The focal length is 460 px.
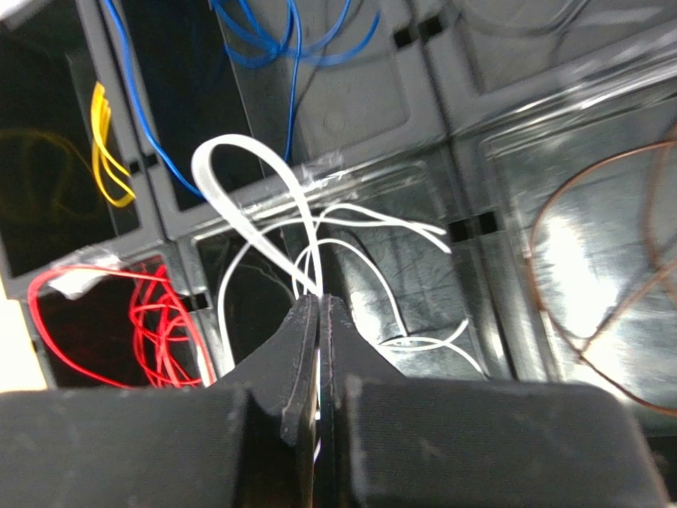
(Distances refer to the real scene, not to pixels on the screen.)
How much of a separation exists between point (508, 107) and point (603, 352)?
0.455 feet

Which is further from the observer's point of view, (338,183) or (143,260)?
(143,260)

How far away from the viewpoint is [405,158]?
0.152 m

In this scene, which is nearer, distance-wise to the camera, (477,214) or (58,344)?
(477,214)

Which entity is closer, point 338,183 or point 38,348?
point 338,183

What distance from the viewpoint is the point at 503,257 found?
149mm

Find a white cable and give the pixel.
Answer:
(245, 159)

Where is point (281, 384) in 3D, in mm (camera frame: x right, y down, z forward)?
(-10, 22, 77)

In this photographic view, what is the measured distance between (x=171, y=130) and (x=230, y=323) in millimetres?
89

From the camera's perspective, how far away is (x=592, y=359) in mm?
217

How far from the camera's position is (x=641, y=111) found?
0.194 meters

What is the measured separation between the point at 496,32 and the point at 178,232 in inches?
6.55

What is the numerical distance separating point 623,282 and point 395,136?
0.134 m

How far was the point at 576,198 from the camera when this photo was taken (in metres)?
0.208

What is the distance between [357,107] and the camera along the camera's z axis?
234mm

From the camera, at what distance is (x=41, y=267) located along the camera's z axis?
0.814 ft

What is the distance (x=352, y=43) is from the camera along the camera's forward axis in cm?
22.9

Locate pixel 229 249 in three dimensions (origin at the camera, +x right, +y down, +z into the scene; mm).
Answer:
(-50, -2, 205)

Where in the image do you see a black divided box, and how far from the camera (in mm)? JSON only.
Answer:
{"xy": [381, 106], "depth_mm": 229}
